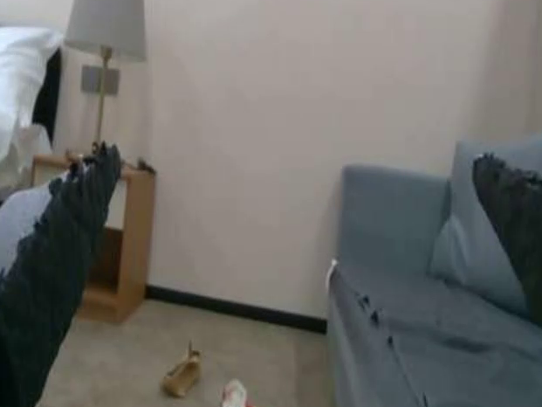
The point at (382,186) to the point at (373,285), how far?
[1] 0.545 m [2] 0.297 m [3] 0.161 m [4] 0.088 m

[1] 0.545 m

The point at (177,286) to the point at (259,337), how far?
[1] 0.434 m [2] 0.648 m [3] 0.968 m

[1] 0.434 m

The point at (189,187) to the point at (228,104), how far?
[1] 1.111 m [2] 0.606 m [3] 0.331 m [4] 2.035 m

[3] 0.331 m

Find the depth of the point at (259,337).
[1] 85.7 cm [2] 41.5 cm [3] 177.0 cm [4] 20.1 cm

[3] 177.0 cm

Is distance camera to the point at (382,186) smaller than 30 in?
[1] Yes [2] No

[2] No

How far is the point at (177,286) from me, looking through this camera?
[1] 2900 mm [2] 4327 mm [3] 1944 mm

[3] 1944 mm

